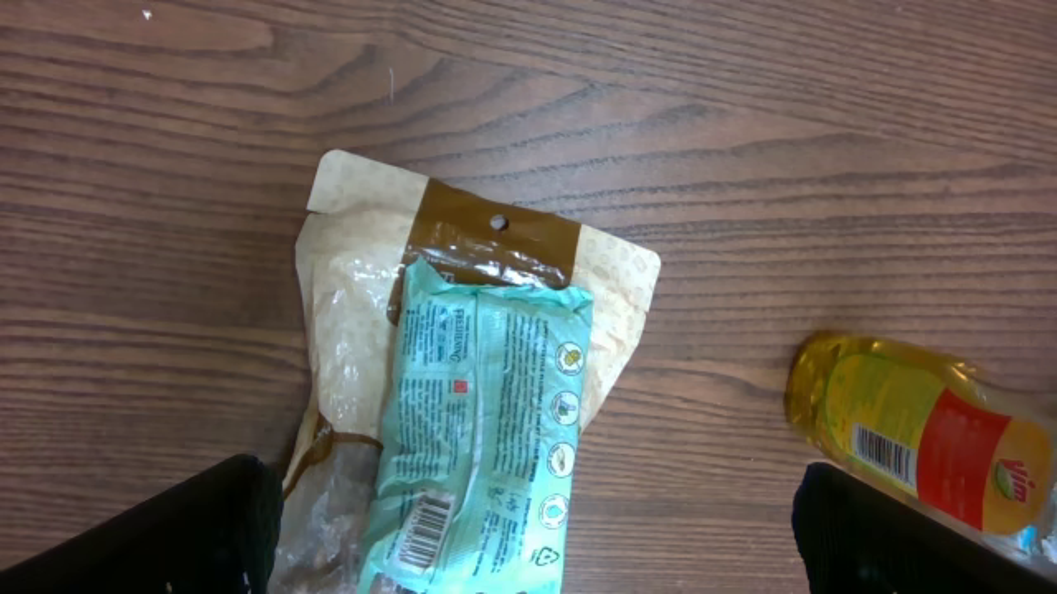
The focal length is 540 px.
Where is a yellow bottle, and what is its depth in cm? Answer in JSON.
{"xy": [927, 431], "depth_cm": 21.0}
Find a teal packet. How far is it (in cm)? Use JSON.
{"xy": [464, 535], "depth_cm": 19.7}
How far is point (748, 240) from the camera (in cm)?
25.7
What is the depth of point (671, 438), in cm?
26.5
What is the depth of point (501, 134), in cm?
23.1
